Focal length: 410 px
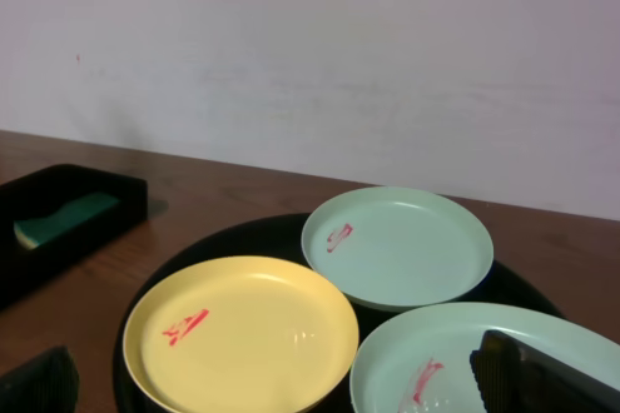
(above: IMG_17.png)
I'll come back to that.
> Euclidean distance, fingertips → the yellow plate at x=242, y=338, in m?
0.249 m.
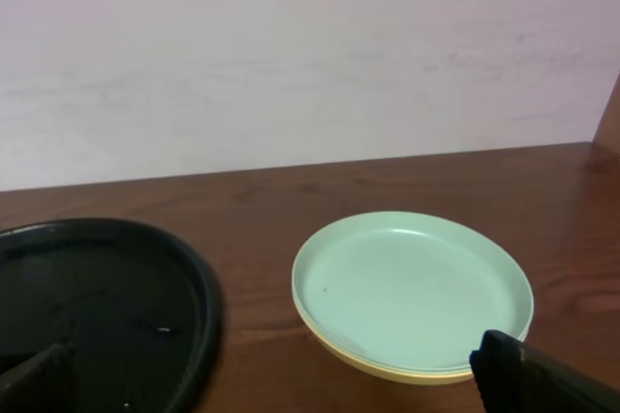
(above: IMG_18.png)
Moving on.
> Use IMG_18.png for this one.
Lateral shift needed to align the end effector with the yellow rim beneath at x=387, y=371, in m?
0.081 m right.
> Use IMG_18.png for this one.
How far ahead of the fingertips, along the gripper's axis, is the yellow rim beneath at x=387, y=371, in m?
0.134 m.
